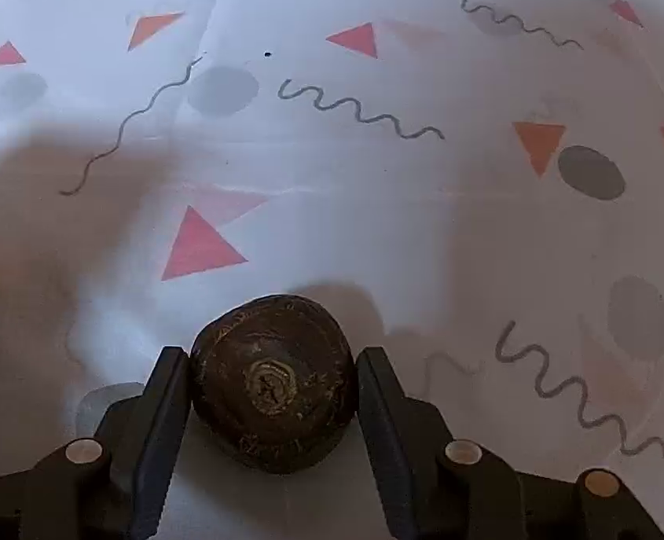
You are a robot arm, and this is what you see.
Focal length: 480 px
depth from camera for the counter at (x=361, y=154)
17.2 centimeters
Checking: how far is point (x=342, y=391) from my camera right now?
11.3 centimeters
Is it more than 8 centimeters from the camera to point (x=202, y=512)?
yes
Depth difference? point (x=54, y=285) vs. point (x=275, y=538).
3.1 centimeters
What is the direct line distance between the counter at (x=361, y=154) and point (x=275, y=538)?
12.9 centimeters
